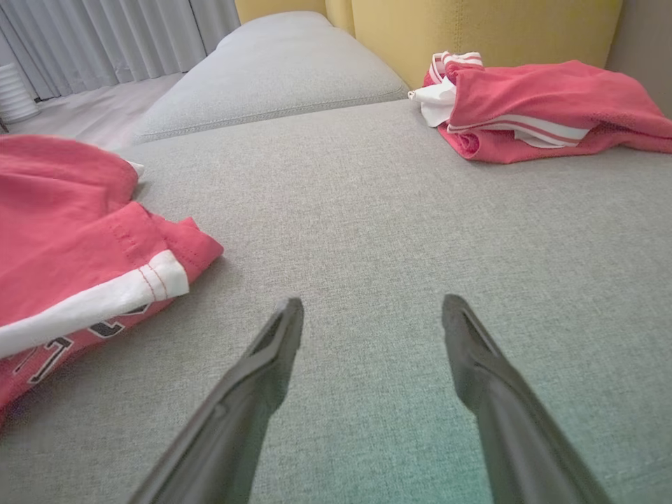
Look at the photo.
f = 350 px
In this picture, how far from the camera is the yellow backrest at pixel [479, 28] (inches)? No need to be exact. The depth is 21in.
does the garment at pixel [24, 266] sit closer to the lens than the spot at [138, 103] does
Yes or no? yes
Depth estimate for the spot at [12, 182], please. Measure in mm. The camera is 222mm from the spot at [12, 182].
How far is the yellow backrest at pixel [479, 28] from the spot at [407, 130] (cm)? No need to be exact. 34cm or so.
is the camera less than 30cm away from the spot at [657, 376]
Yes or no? yes
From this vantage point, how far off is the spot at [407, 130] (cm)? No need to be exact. 34cm from the camera.
